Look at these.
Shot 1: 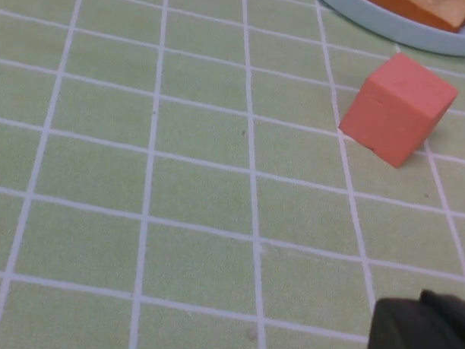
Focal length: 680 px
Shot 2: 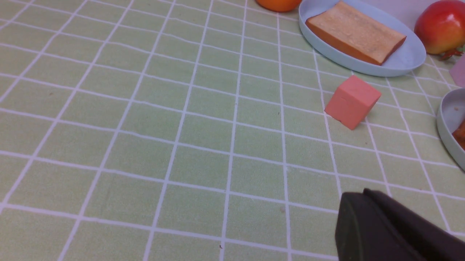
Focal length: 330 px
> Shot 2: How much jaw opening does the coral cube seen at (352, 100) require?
3.8 centimetres
